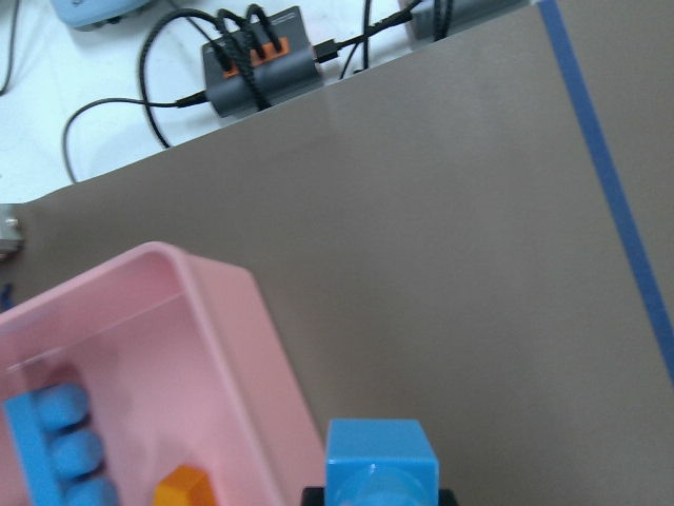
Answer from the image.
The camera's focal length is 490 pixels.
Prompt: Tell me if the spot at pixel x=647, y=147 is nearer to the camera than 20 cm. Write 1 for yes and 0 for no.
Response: 0

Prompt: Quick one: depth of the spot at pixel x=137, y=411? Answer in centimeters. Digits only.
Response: 33.2

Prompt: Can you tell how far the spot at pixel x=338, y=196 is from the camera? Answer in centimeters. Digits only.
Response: 30.8

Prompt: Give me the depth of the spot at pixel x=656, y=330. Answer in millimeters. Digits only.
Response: 270

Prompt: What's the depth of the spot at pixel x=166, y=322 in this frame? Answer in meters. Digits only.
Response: 0.329

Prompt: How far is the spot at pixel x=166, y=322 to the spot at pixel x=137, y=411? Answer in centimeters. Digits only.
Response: 6.5

